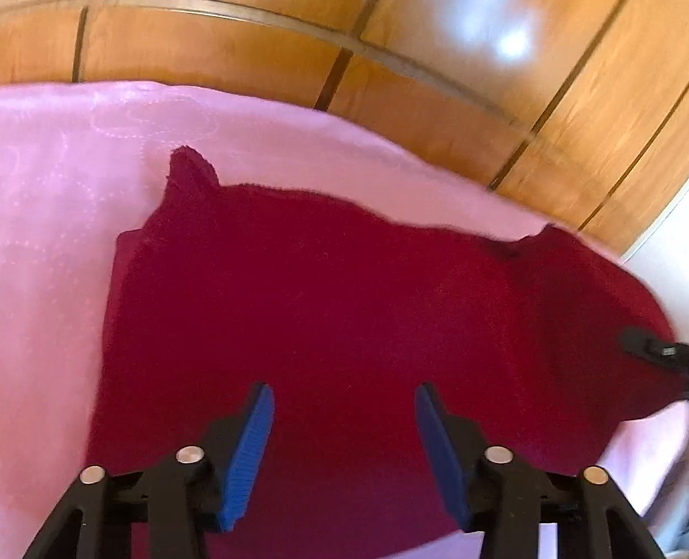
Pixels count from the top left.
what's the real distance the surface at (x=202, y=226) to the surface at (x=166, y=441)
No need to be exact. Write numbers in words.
one hundred thirty millimetres
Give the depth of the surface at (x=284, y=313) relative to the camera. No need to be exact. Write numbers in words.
one hundred eighty-eight millimetres
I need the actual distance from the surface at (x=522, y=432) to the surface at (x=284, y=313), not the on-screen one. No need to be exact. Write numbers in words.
one hundred seventy-three millimetres
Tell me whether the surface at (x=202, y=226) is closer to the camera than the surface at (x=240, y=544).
no
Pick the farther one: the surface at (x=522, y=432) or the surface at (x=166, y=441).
the surface at (x=522, y=432)
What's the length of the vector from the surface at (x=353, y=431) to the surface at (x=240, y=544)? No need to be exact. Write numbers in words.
seventy-eight millimetres
